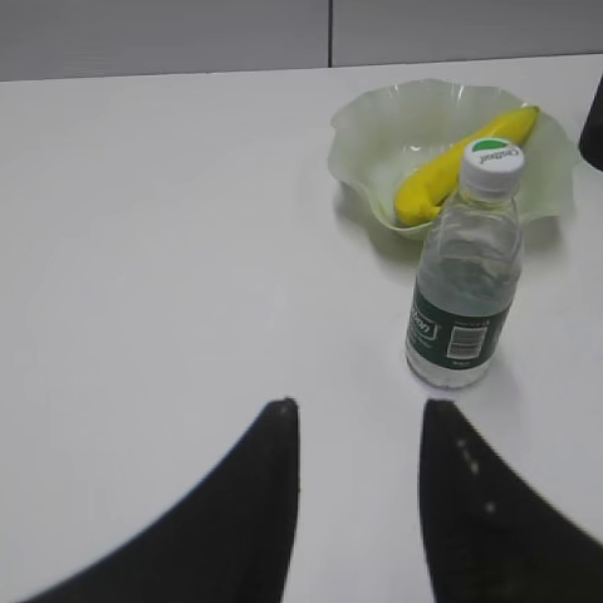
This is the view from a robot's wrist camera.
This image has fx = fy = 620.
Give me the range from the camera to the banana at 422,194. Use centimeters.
48.1 centimeters

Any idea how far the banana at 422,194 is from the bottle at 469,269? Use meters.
0.157 meters

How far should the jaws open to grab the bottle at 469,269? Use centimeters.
5.4 centimeters

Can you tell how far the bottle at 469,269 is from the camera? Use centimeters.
33.7 centimeters

